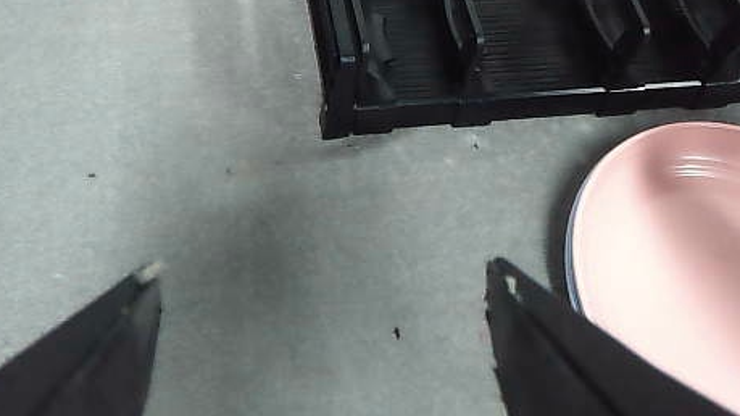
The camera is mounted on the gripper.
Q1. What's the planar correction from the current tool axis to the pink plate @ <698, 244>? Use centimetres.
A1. Right by 20.4 cm, down by 14.1 cm

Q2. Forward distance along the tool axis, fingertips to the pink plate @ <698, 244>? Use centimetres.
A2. ~25.0 cm

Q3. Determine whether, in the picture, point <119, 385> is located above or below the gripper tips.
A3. Below

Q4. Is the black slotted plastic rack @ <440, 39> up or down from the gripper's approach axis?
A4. Down

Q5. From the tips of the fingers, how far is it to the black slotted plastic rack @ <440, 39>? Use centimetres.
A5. ~34.7 cm

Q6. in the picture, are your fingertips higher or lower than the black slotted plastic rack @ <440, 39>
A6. Lower

